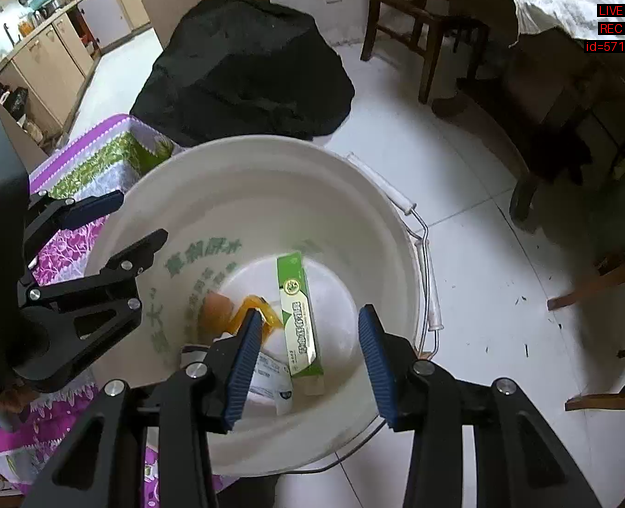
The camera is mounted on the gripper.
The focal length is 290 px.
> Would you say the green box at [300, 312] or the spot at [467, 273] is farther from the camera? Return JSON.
{"result": "spot at [467, 273]"}
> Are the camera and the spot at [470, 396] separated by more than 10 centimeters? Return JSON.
{"result": false}
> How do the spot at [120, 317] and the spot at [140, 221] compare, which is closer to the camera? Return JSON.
{"result": "spot at [120, 317]"}
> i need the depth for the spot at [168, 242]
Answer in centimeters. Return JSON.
{"result_cm": 25.9}
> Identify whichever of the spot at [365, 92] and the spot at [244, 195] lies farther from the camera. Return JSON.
{"result": "spot at [365, 92]"}
